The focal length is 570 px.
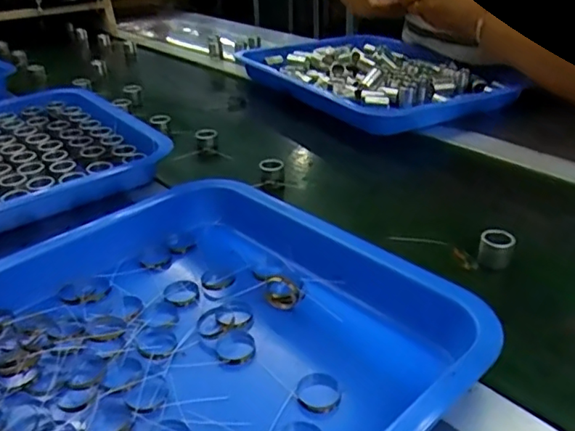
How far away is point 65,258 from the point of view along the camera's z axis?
42.4 centimetres

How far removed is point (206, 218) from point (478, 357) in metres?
0.255

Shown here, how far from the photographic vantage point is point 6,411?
32.1cm

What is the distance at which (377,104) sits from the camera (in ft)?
2.370

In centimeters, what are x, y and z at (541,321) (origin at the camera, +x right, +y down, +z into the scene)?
(17.3, 7.2, 38.8)

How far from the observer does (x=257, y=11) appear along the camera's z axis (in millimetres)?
2762

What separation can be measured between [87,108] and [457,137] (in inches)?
17.17

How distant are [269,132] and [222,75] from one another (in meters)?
0.286

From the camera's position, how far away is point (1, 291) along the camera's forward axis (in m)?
0.395

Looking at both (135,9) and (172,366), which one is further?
(135,9)

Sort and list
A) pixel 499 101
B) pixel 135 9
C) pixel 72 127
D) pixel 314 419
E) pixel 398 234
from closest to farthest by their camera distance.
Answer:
pixel 314 419 → pixel 398 234 → pixel 72 127 → pixel 499 101 → pixel 135 9

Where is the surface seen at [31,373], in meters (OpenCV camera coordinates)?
(-0.155, 0.095, 0.344)

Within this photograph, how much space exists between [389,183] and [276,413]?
0.352 meters

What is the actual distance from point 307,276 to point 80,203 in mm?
238

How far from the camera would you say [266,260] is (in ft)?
1.455

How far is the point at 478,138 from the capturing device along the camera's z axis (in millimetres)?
654

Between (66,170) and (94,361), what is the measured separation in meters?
0.257

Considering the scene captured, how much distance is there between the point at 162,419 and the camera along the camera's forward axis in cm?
31.6

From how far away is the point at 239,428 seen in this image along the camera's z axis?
0.310 meters

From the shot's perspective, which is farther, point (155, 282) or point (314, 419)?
point (155, 282)

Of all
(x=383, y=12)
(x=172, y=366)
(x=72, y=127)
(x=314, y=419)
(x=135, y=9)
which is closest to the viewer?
(x=314, y=419)

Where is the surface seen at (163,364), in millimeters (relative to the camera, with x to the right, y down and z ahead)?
(-76, 91, 348)

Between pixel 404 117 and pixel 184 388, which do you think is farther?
pixel 404 117
